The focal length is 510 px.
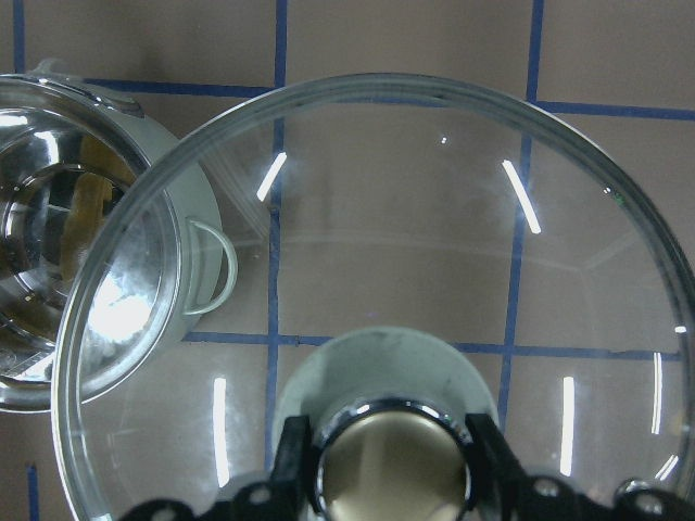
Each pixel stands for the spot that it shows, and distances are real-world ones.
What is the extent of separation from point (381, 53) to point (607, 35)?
210mm

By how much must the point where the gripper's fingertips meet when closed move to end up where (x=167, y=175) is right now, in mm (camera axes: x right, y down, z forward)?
(-79, -89, 28)

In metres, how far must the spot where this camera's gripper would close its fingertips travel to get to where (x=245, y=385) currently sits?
0.376

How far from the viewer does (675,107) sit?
47.5 cm

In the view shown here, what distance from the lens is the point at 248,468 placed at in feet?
1.716

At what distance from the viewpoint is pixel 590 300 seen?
1.645 feet

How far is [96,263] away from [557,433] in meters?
0.488

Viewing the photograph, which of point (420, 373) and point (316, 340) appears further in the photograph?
point (316, 340)

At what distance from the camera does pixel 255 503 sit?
0.107 meters

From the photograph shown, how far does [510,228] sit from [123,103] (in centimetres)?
35.4

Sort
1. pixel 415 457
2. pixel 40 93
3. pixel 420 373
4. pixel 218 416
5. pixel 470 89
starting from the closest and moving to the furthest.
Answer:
pixel 415 457
pixel 420 373
pixel 470 89
pixel 40 93
pixel 218 416

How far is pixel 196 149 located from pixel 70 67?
0.369 metres

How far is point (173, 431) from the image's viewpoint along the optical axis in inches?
20.26

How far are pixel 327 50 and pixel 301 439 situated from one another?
40.6 cm

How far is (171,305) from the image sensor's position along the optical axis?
35.8 centimetres

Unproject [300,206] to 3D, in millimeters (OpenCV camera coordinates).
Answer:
(-47, -51, 483)

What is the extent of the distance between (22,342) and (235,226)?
20.8cm

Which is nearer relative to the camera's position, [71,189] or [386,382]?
[386,382]

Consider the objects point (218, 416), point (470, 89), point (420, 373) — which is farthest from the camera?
point (218, 416)

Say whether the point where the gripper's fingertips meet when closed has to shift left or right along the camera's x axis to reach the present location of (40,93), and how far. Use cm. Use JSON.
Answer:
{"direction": "left", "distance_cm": 22.5}

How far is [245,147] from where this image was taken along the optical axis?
463 millimetres

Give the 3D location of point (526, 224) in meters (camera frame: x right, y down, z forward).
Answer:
(0.170, -0.035, 0.486)

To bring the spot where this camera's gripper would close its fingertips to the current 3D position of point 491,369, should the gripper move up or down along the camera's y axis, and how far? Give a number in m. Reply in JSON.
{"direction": "down", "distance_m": 0.053}

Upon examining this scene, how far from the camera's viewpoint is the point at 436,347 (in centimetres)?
15.7

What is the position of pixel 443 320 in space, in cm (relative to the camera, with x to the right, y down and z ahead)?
(9.4, 6.0, 50.4)

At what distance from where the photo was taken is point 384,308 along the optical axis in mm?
501

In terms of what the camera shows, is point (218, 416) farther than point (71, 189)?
Yes
